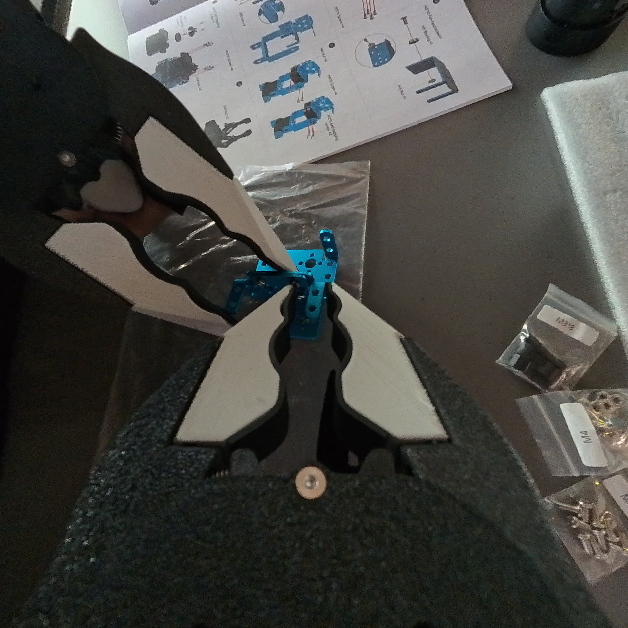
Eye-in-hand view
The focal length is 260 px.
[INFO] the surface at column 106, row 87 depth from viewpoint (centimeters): 10.8
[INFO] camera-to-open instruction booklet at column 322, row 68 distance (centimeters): 22.2
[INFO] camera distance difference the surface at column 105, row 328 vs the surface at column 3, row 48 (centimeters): 11.1
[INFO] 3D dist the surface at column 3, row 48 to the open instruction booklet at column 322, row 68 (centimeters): 20.7
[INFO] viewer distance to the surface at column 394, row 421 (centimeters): 6.7
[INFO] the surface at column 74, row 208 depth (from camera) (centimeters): 11.9
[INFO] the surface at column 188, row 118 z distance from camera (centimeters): 11.9
